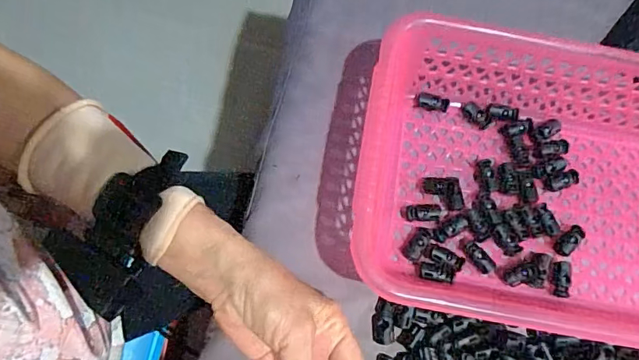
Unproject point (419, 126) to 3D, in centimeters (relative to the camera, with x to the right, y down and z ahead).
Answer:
(8.7, -4.6, 40.3)

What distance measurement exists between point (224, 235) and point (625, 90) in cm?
33.6

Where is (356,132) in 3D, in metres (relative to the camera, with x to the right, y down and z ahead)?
(0.032, -0.041, 0.395)

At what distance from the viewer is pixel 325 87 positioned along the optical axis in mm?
414

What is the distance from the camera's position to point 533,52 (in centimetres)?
35.8

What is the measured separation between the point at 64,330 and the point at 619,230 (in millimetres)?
435

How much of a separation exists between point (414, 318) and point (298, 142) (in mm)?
168

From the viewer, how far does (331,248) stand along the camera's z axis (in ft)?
1.19

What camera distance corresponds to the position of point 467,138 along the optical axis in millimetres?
401

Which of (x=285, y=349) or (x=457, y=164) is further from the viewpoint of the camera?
(x=457, y=164)

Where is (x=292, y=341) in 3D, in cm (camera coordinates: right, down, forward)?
(-1.6, 9.7, 27.8)

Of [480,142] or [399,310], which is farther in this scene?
[480,142]

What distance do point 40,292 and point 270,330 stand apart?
0.17m

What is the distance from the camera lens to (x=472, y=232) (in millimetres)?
367

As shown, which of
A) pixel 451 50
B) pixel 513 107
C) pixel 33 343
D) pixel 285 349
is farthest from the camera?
pixel 513 107

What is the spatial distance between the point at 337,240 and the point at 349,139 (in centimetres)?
8.9

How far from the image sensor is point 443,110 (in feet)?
1.32

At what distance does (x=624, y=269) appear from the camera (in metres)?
0.38

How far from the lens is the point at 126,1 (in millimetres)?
1115

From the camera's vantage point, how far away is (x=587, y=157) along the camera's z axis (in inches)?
15.97

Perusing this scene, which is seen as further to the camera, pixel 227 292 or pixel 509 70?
pixel 509 70

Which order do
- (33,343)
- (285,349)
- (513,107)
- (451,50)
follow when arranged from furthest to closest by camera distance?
(513,107) > (451,50) > (33,343) > (285,349)

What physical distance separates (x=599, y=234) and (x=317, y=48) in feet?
0.95
